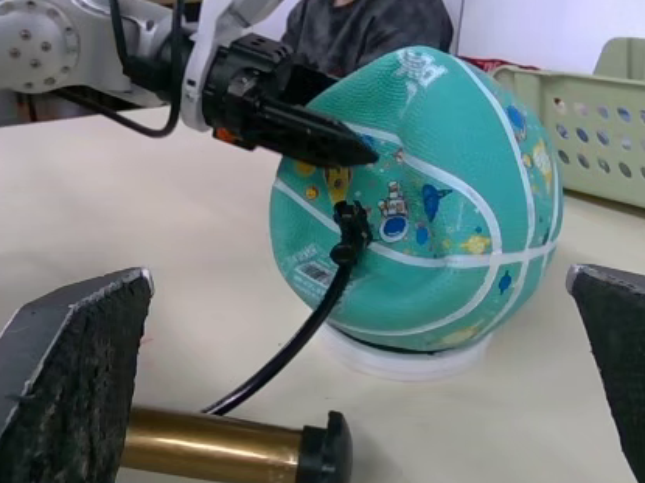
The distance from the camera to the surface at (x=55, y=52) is 0.333m.
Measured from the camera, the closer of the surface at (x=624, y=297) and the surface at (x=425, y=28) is the surface at (x=624, y=297).
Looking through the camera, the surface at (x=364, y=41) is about 1.232m away.
